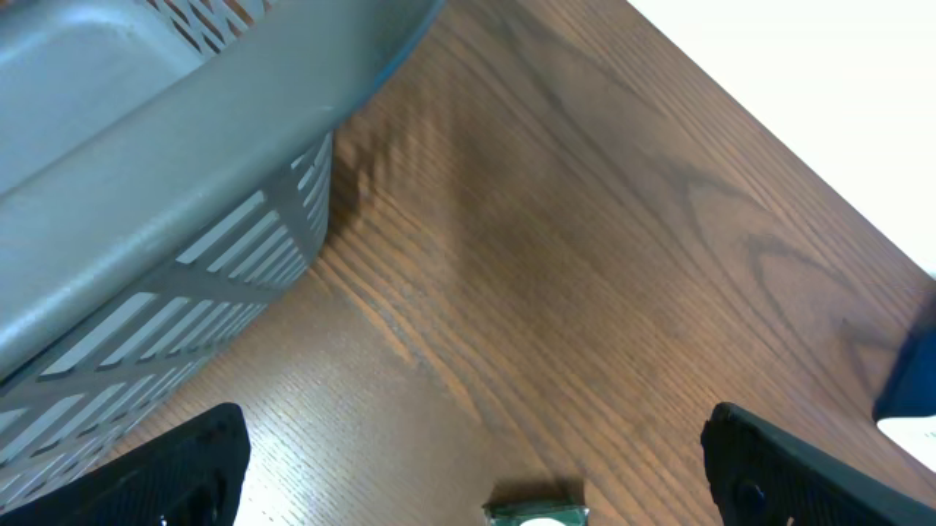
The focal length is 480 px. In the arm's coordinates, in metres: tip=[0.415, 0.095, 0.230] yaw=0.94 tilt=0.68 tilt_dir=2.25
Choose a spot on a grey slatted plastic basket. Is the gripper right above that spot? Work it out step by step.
Grey slatted plastic basket: pixel (167, 143)
Spot straight below the gripper: (396, 379)
Error right in the picture ≈ -0.056 m
Error up in the picture ≈ 0.050 m
Picture right, in the arm's axes = (cos(yaw), sin(yaw)) = (cos(0.94), sin(0.94)) = (0.590, 0.808)
Picture up, in the arm's axes = (-sin(yaw), cos(yaw)) = (-0.808, 0.590)
Move = error right · picture right + error up · picture up = -0.056 · (0.590, 0.808) + 0.050 · (-0.808, 0.590) = (-0.073, -0.016) m
Target = tip + move = (0.415, 0.095) + (-0.073, -0.016) = (0.342, 0.079) m
Distance to move = √((-0.073)² + (-0.016)²) = 0.075 m
Lined up (within 0.02 m)? 0.075 ≥ 0.02, so no
